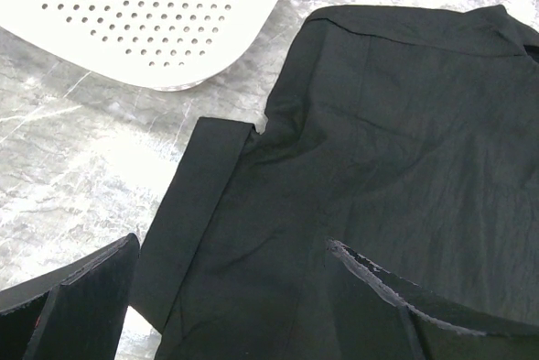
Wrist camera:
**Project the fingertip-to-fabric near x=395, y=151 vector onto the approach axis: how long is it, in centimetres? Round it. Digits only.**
16

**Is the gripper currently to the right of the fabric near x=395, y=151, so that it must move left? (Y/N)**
N

